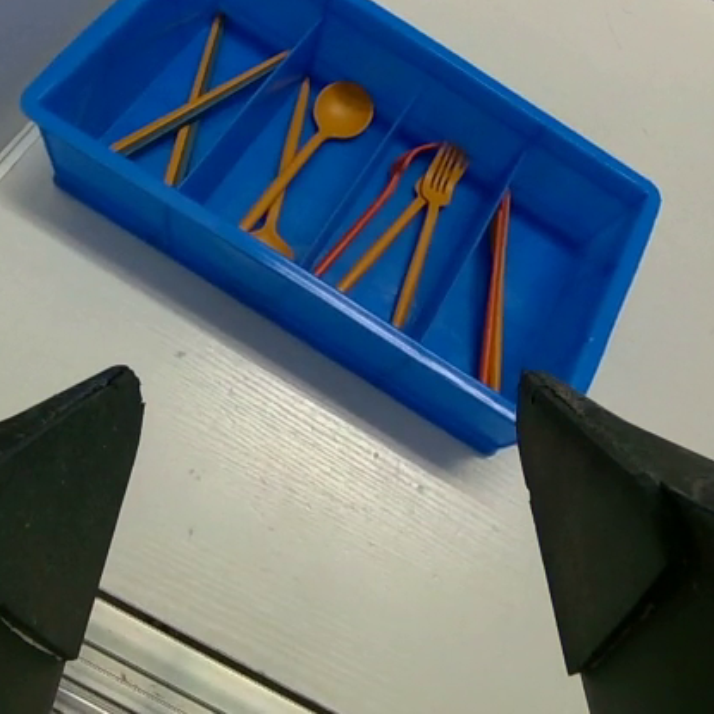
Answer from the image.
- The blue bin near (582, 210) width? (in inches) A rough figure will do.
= 8
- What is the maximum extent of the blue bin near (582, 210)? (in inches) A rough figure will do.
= 14
